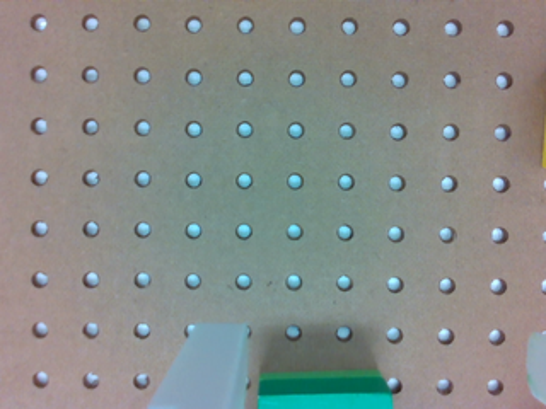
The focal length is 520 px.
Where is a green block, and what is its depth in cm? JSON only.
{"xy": [319, 391], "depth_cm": 23.7}
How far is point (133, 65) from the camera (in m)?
0.259
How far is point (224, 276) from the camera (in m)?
0.262
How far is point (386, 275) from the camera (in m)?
0.262
